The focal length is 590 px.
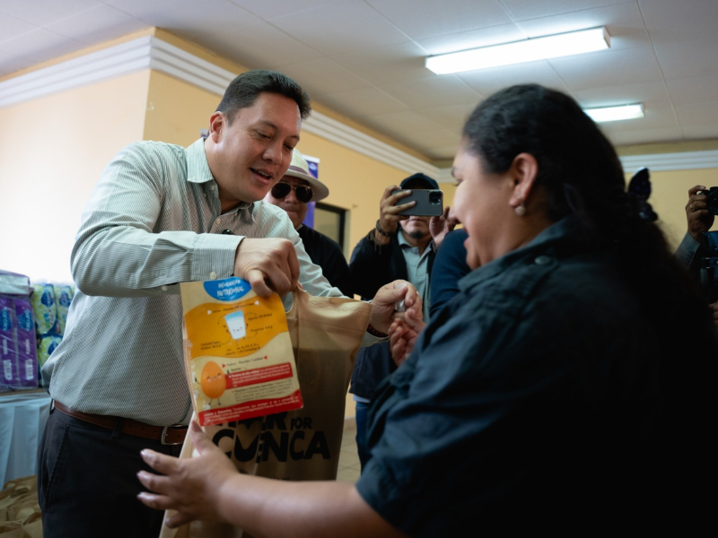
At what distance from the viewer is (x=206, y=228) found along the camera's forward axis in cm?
147

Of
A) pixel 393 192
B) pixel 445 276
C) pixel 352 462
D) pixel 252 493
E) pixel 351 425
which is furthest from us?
pixel 351 425

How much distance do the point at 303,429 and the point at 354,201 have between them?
5.23 meters

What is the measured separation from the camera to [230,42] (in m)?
4.36

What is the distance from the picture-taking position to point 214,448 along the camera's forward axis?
92 cm

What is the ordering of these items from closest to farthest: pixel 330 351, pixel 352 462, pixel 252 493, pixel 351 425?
pixel 252 493, pixel 330 351, pixel 352 462, pixel 351 425

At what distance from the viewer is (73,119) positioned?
4566 mm

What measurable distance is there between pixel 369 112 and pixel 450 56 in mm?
1623

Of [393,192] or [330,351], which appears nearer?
[330,351]

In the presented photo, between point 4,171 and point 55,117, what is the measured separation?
33.9 inches

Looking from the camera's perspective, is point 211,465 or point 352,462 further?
point 352,462

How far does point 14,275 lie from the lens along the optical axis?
10.4 ft

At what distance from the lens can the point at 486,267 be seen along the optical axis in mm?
807

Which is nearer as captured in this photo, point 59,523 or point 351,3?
point 59,523

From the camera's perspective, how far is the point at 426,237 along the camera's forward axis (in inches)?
111

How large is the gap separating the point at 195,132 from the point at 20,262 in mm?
1920

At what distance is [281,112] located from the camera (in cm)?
144

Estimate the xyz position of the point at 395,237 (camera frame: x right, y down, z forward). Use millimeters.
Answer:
(166, -145, 2678)

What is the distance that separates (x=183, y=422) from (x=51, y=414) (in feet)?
1.01

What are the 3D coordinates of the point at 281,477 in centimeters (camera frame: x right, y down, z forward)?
(-14, 39, 110)

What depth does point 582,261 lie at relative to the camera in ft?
2.51

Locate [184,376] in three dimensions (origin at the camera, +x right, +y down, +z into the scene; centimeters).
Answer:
(-40, 25, 135)

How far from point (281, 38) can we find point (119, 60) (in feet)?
3.81
